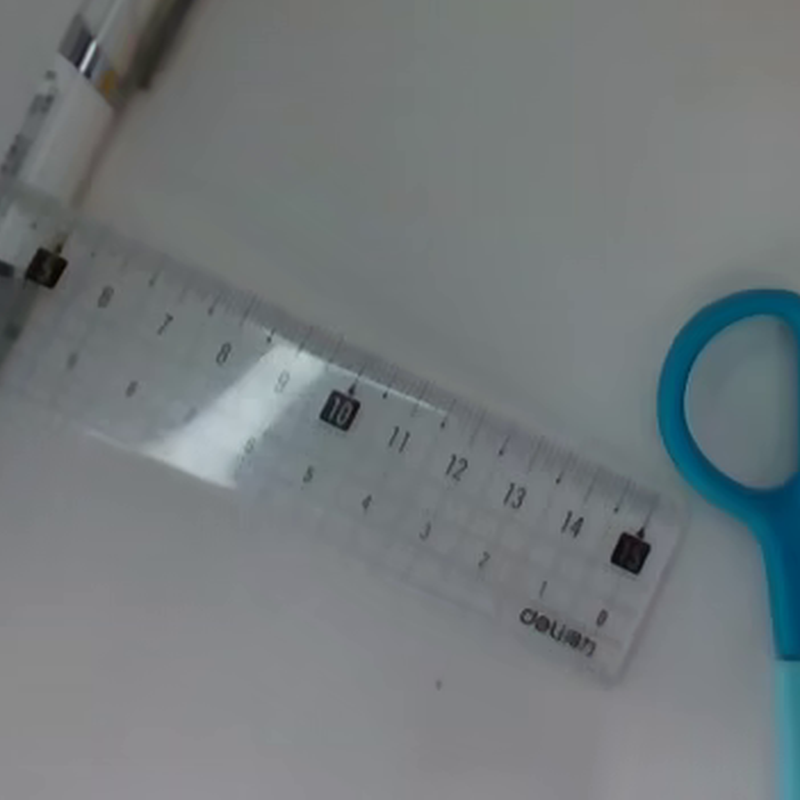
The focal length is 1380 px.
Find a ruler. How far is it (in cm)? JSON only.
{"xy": [147, 354], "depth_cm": 21.1}
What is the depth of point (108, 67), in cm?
21.7
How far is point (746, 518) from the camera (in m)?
0.204
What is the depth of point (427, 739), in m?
0.203
